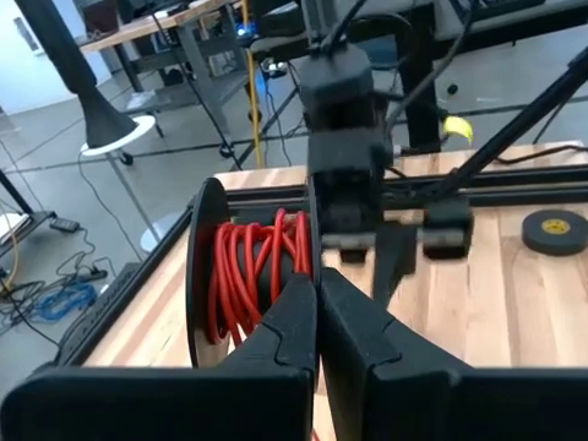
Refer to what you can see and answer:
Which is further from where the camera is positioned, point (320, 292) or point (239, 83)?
point (239, 83)

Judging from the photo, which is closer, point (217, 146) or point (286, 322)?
point (286, 322)

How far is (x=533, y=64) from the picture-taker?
9.033 ft

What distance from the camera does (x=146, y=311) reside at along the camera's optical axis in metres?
0.657

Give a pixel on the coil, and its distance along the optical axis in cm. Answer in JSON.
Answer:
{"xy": [261, 272], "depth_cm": 12.4}

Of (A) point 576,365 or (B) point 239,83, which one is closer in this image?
(A) point 576,365

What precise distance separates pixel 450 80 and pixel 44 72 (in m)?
4.676

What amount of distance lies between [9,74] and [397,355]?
20.182 feet

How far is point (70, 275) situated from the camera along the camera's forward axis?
7.300 ft

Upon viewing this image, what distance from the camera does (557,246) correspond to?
1.707 feet

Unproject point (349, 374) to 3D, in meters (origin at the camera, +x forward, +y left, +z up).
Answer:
(0.070, -0.010, -0.027)

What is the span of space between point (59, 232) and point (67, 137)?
2.051m

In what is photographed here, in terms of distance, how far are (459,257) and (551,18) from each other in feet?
2.569

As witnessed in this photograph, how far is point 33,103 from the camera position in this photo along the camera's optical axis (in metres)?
4.972

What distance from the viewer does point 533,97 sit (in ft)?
7.817

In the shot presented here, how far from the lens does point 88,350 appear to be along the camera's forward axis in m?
0.611

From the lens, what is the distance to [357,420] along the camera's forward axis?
0.067m

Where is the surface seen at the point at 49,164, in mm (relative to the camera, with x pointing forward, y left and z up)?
(3787, 2415, 551)
